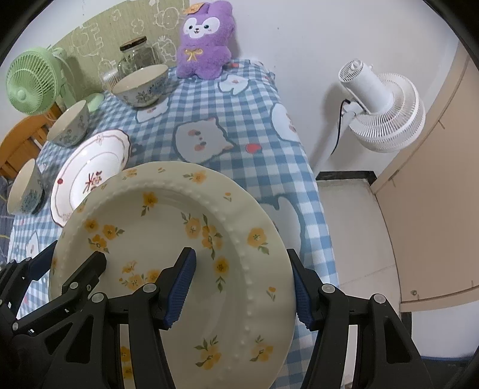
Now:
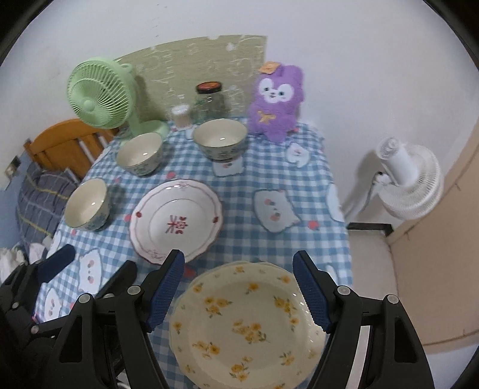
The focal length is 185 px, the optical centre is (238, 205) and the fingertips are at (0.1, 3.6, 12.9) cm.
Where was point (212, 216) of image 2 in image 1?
[121, 159]
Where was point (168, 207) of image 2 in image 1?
[88, 167]
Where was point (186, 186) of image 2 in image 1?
[102, 138]
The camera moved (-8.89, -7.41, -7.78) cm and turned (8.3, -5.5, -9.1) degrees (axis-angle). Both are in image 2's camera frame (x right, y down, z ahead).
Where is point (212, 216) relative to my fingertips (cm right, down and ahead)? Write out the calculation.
Match in image 1: (121, 159)
Lens distortion: too large to triangulate
Depth ≈ 31.7 cm
Right of the camera = (x − centre x) × depth / focal length = (212 − 238) × 31.7 / 185 = -4.5 cm
Down from the camera = (y − centre y) × depth / focal length = (216 − 205) × 31.7 / 185 = 1.9 cm
Offset = (right, down, depth) − fingertips = (-4.5, 1.9, 31.7) − (0.1, 3.6, 12.9) = (-4.6, -1.7, 18.8) cm
Between the fingers? no
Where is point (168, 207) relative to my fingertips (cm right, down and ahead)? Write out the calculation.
Match in image 1: (88, 167)
Lens distortion: too large to triangulate
Depth ≈ 35.1 cm
Right of the camera ≈ -13.8 cm
Down from the camera ≈ 0.5 cm
Offset = (right, down, depth) − fingertips = (-13.8, 0.5, 35.1) − (0.1, 3.6, 12.9) = (-13.9, -3.1, 22.2) cm
Between the fingers? no
